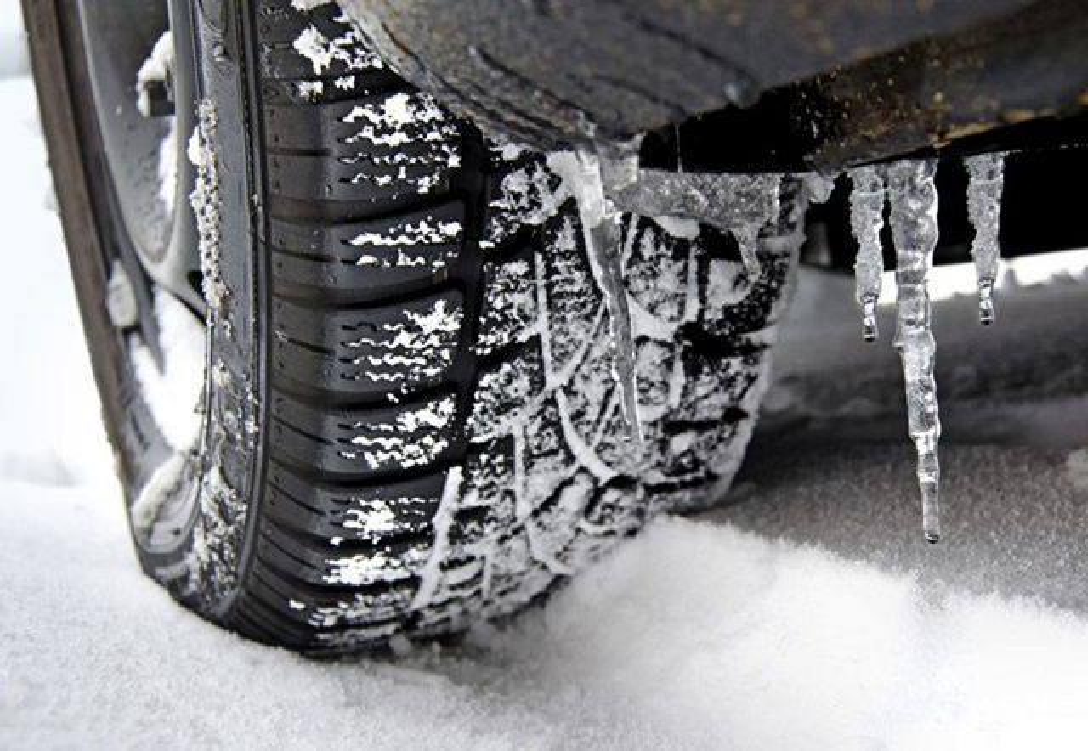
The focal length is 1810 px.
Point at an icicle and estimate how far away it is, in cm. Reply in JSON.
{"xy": [918, 320], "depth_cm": 59.5}
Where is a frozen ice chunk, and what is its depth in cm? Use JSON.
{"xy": [606, 257], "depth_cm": 59.5}
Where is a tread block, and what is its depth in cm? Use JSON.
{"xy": [369, 345], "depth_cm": 66.4}
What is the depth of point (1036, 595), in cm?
65.5
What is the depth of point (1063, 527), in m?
0.710
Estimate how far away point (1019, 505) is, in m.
0.743
